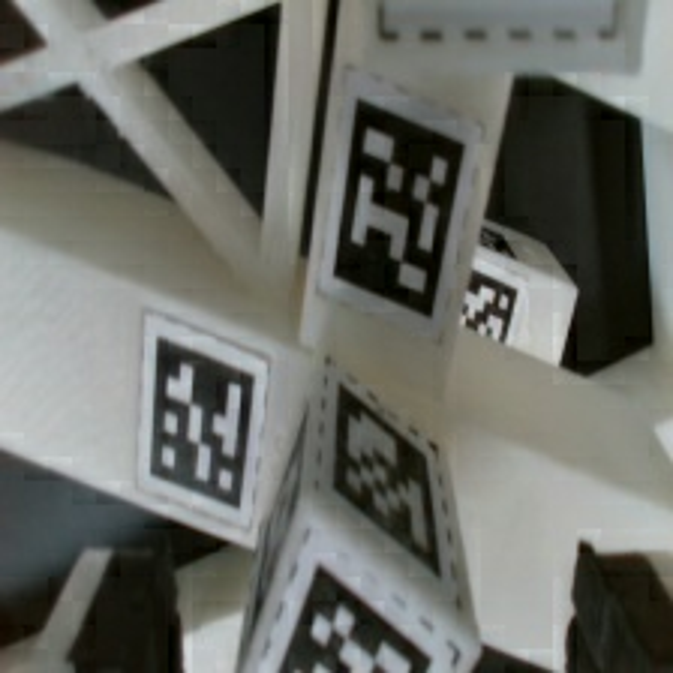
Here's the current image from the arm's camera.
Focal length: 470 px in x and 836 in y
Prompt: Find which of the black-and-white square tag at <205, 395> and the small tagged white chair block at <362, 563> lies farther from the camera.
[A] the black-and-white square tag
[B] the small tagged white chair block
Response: [A]

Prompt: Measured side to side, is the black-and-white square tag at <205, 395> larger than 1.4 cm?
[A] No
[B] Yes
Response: [B]

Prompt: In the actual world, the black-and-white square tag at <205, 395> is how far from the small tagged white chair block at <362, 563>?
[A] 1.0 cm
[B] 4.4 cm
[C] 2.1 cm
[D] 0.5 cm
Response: [B]

